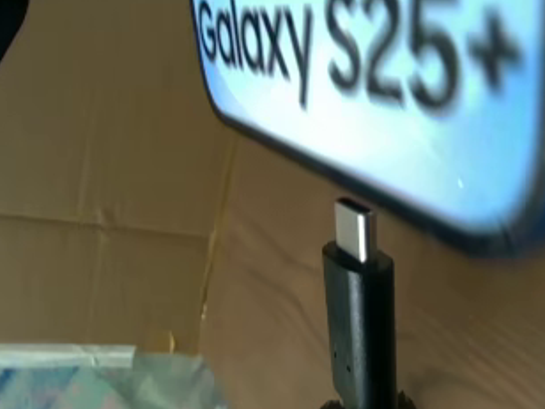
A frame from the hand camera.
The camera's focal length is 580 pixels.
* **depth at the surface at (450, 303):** 0.41 metres
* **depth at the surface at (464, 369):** 0.39 metres
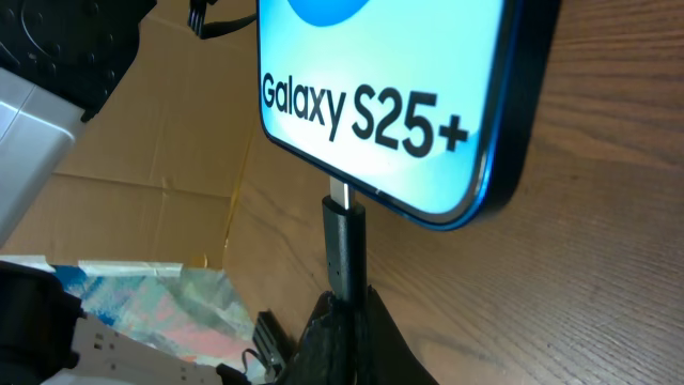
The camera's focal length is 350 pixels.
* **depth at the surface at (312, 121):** 0.07 metres
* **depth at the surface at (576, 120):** 0.27 metres
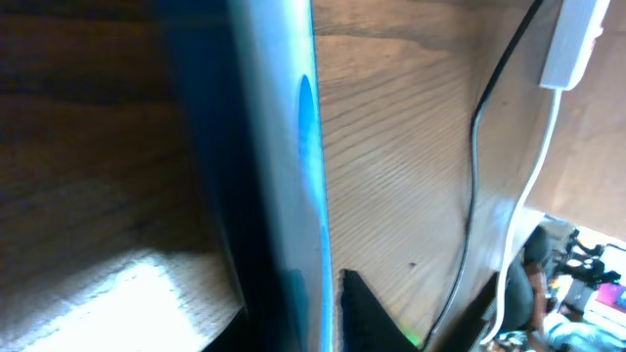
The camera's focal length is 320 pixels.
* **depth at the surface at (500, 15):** 0.20 metres
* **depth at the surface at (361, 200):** 0.16 metres
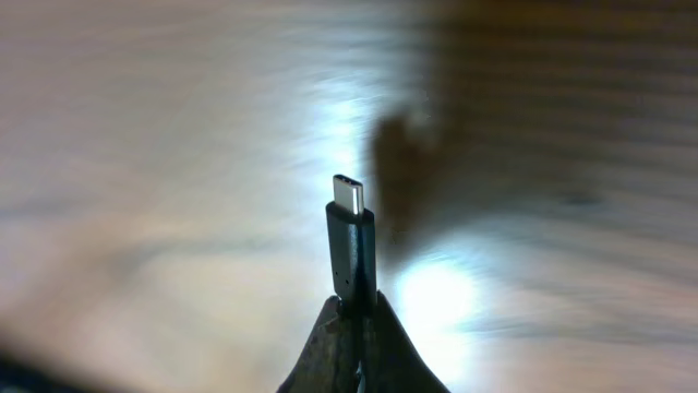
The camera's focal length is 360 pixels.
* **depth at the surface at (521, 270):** 0.09 metres
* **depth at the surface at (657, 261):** 0.08 metres
